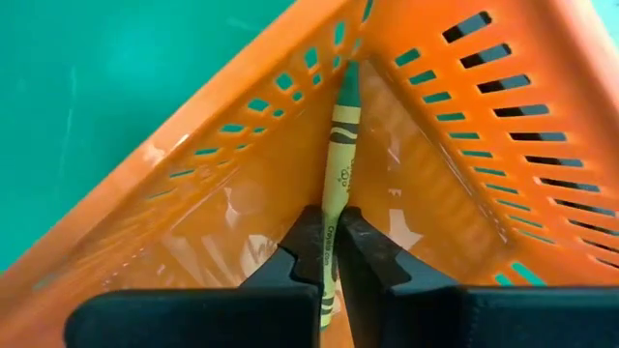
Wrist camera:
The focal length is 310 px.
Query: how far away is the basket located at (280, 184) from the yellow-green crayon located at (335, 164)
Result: Approximately 2.0 cm
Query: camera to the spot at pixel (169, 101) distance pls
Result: Approximately 10.0 cm
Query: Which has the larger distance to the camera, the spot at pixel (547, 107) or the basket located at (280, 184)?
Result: The basket located at (280, 184)
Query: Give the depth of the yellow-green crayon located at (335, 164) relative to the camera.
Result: Approximately 9.4 cm
